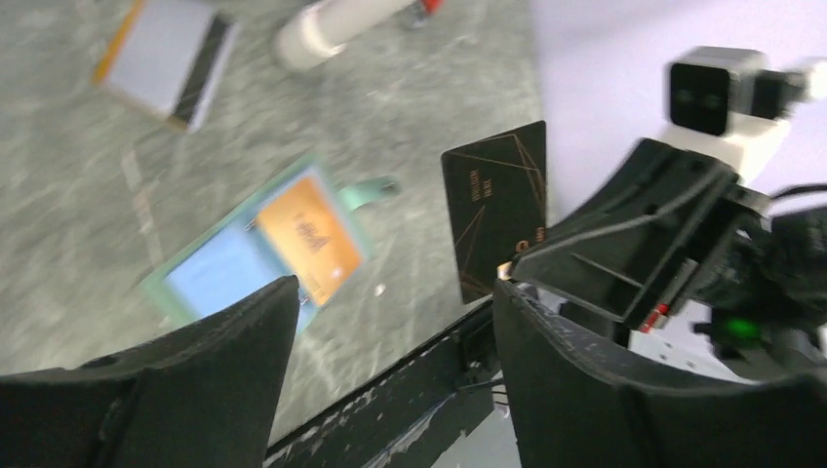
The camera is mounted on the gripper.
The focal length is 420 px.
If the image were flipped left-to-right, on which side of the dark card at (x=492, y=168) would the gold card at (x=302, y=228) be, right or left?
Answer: right
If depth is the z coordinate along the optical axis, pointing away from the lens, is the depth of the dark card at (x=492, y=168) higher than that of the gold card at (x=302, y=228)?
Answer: no
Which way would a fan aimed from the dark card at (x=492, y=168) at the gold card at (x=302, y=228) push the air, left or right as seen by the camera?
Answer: left
